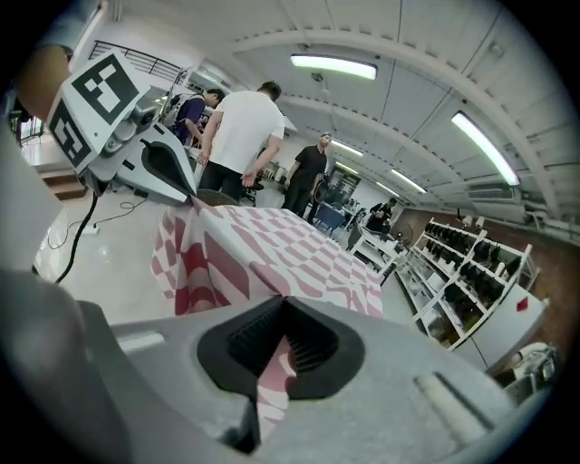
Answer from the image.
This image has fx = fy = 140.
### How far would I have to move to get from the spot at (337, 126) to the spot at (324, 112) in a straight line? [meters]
0.76 meters

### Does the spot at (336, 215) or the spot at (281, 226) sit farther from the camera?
The spot at (336, 215)

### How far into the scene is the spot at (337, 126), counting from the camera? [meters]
3.22 meters

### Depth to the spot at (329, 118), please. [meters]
2.97 meters

